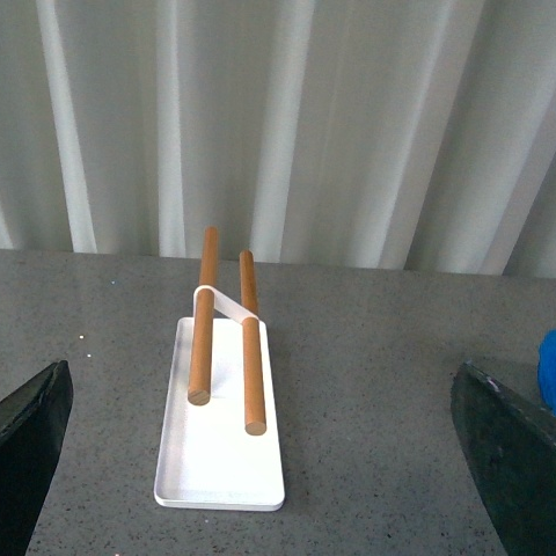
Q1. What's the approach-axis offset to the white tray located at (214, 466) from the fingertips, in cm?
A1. Something like 19 cm.

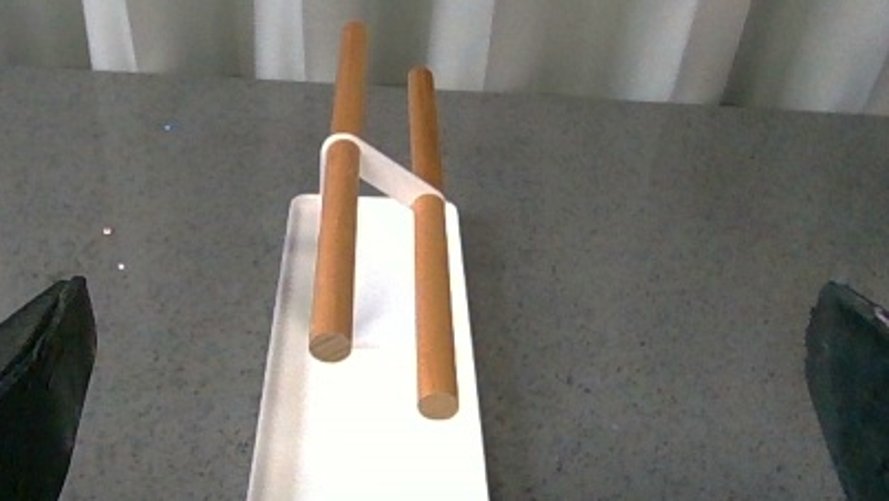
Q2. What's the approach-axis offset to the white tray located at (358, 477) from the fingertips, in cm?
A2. Something like 19 cm.

